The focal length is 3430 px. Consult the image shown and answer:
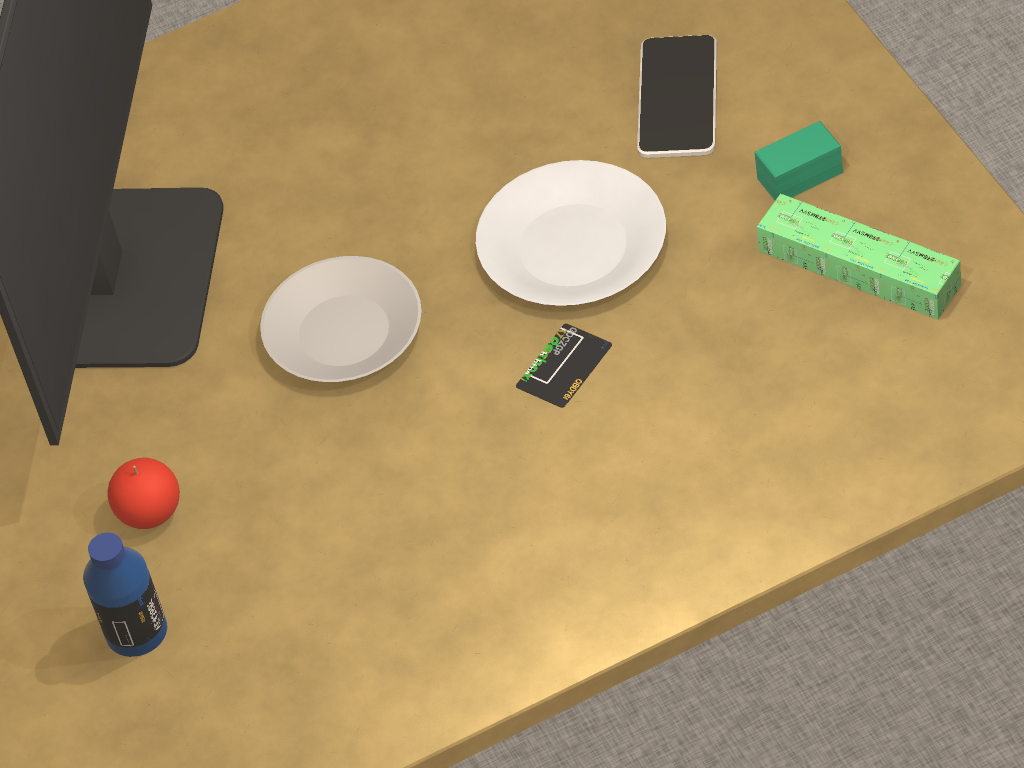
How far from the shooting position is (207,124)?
3.43 metres

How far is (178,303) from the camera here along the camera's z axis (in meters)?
3.27

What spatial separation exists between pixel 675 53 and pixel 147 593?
809 mm

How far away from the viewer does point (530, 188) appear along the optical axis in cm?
329.6

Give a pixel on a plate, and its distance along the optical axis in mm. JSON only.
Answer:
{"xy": [570, 232], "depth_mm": 3272}

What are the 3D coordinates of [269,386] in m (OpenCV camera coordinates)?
(-0.226, 0.002, 3.205)

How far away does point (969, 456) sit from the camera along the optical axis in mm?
3054

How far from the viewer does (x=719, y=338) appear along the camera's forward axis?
10.411 feet

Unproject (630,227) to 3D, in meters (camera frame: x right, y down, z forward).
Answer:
(0.113, -0.149, 3.263)

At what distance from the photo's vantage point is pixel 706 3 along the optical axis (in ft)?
11.30

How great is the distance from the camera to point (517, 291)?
3.21 metres

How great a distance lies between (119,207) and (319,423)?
0.35 m

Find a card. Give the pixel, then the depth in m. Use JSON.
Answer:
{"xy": [564, 365], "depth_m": 3.175}

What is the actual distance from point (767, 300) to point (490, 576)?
39.0cm

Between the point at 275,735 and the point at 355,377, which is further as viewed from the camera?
the point at 355,377

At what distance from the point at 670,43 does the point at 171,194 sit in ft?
1.69

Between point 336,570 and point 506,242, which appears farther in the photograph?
point 506,242

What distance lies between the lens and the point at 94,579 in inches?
116.66
